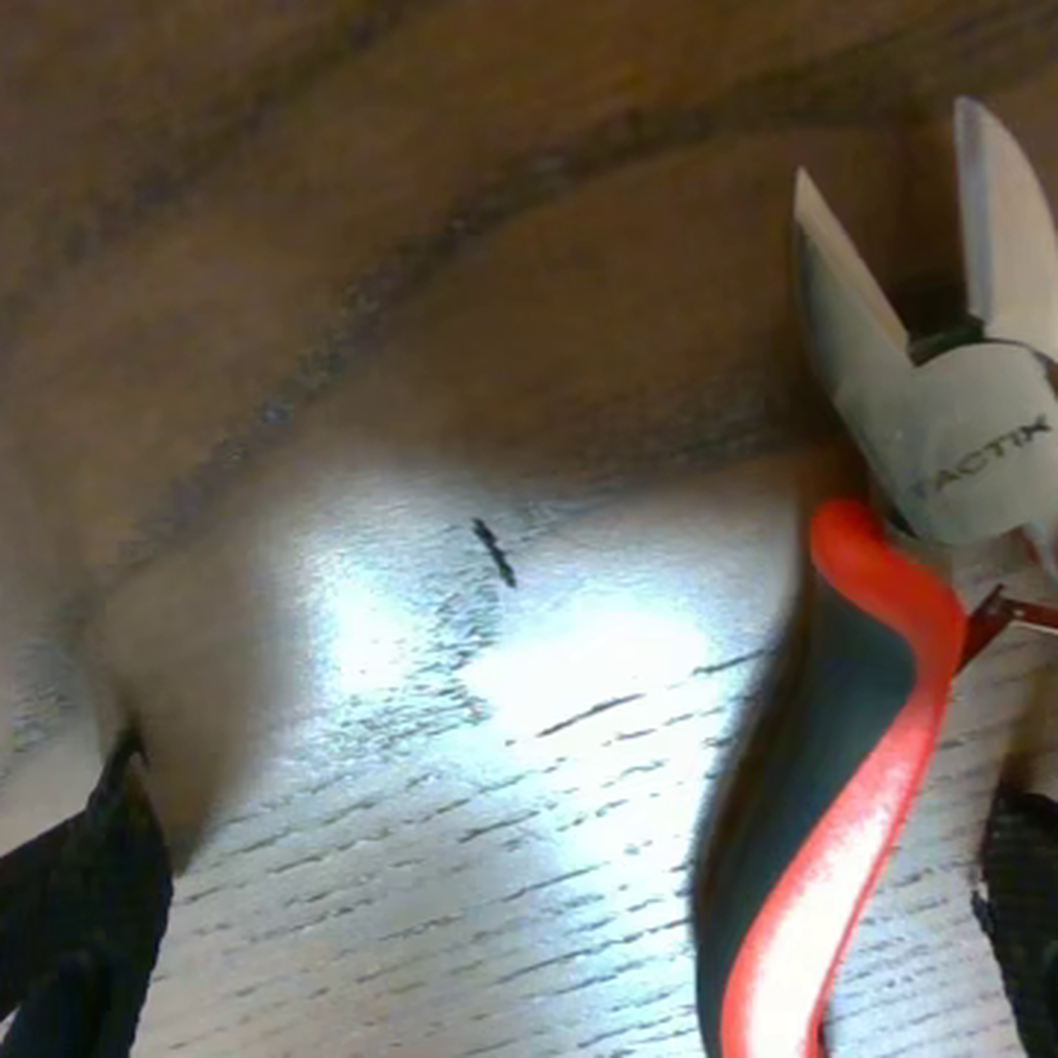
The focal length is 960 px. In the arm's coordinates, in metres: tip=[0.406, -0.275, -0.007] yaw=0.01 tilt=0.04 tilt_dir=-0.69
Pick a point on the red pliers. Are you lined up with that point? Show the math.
Red pliers: at (991, 471)
Going straight down, the gripper lands at: (564, 853)
Error right in the image ≈ 0.029 m
Error up in the image ≈ 0.048 m
Image right, in the arm's axes = (cos(yaw), sin(yaw)) = (cos(0.01), sin(0.01)) = (1.000, 0.010)
Image up, in the arm's axes = (-sin(yaw), cos(yaw)) = (-0.010, 1.000)
Move = error right × image right + error up × image up = 0.029 × (1.000, 0.010) + 0.048 × (-0.010, 1.000) = (0.029, 0.048) m
Target = tip + move = (0.406, -0.275) + (0.029, 0.048) = (0.435, -0.227) m
Length of the move = √(0.029² + 0.048²) = 0.056 m
Lined up (within 0.02 m)? 0.056 ≥ 0.02, so no
